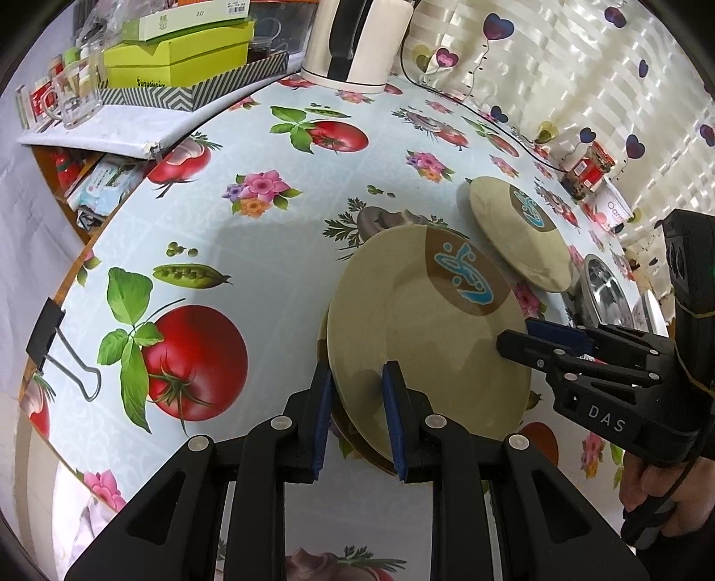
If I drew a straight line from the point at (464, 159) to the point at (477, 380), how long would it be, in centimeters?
28.1 cm.
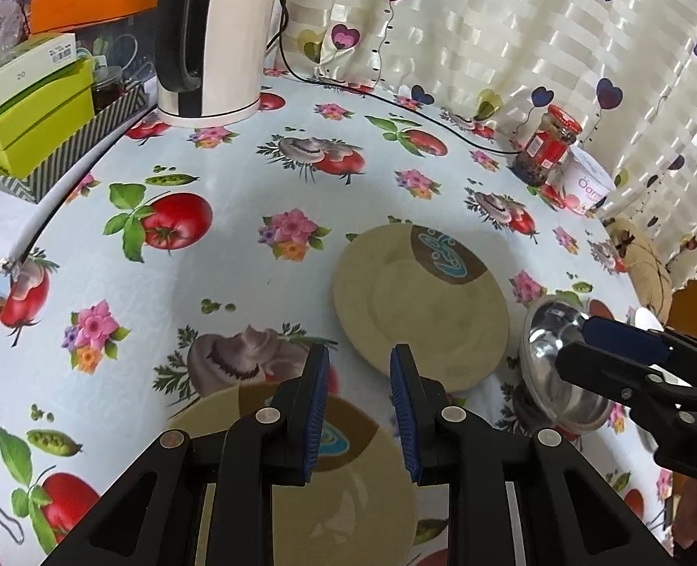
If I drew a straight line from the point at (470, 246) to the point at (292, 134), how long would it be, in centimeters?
24.3 cm.
